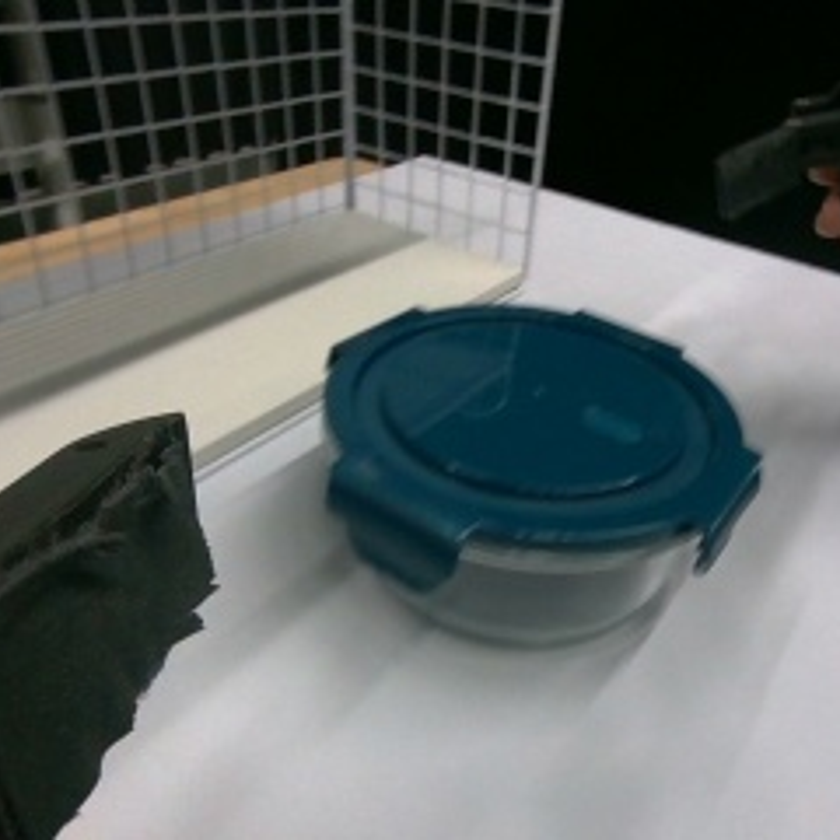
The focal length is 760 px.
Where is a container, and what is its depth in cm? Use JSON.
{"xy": [537, 460], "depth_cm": 23.8}
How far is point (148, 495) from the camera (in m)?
0.08
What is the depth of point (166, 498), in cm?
8.1
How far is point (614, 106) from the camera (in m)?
0.75
